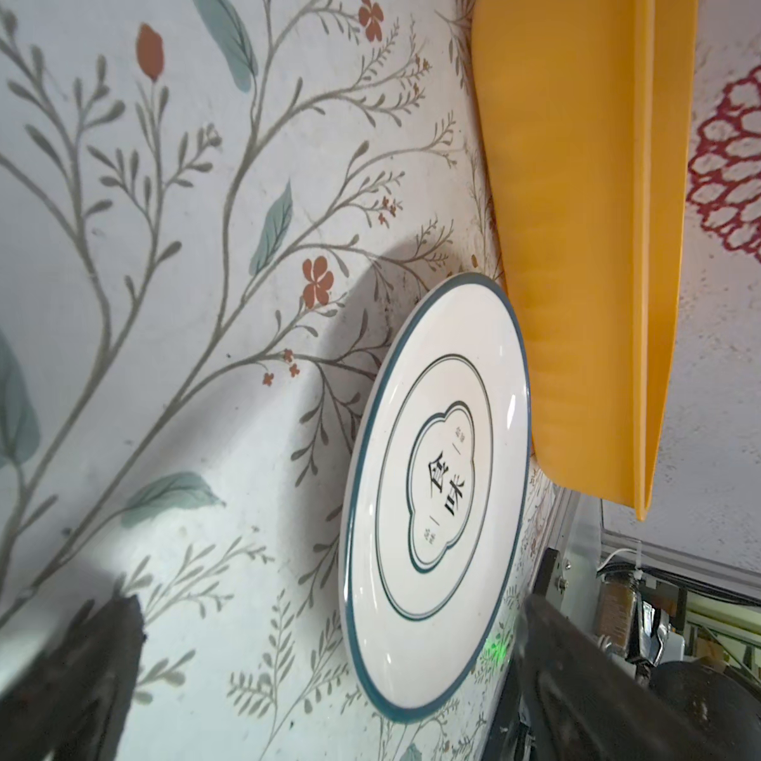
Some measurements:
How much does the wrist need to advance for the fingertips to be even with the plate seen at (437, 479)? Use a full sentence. The remaining forward travel before the fingers are even with the plate seen at (437, 479) is 10.0 centimetres.
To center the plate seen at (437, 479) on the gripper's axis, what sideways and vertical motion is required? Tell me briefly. Shift 5.5 centimetres to the right and 4.5 centimetres down.
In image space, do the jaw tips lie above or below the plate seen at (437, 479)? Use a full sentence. In the picture, the jaw tips are below the plate seen at (437, 479).
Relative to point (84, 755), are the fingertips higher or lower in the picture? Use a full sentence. The fingertips are higher in the picture.
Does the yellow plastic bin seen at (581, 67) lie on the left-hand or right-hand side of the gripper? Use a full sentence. To bring the tool in line with the yellow plastic bin seen at (581, 67), nudge it right.
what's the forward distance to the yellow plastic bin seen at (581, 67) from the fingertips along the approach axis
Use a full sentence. In the gripper's forward direction, the gap from the tips to the yellow plastic bin seen at (581, 67) measures 13.7 centimetres.
